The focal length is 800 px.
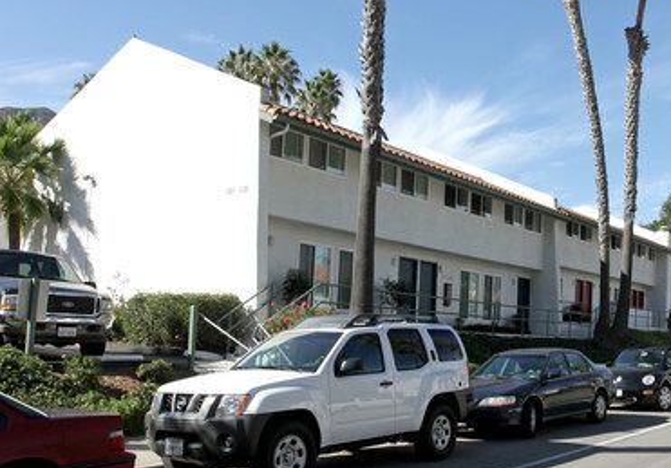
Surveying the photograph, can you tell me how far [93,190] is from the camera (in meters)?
25.5

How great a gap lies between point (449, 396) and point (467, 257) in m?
18.3

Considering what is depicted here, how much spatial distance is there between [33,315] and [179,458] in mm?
4449

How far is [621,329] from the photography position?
1166 inches

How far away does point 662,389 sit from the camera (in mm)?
17592

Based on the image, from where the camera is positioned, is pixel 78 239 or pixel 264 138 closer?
pixel 264 138

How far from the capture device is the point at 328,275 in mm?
23201

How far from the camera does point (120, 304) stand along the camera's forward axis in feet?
74.0

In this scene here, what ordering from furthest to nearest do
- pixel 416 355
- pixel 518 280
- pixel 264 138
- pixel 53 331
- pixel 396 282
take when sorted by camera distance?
1. pixel 518 280
2. pixel 396 282
3. pixel 264 138
4. pixel 53 331
5. pixel 416 355

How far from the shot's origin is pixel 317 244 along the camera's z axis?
75.2ft

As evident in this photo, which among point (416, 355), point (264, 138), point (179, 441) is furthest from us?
point (264, 138)

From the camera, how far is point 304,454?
28.8 ft

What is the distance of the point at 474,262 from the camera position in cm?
2956

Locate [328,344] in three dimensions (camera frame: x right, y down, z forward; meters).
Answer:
(-0.07, 1.31, 9.62)

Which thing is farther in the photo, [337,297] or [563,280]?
[563,280]

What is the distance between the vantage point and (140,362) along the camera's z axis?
53.9ft

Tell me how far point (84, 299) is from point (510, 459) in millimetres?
9018

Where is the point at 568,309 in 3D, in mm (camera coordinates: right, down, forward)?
(10251, 3347, 34564)

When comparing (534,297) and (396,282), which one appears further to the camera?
(534,297)

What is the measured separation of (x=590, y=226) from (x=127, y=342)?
80.3 feet

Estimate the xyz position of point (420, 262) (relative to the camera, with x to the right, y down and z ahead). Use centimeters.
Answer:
(284, 96, 2660)

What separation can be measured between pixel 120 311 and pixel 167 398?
1285 cm

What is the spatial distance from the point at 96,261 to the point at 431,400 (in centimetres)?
1683
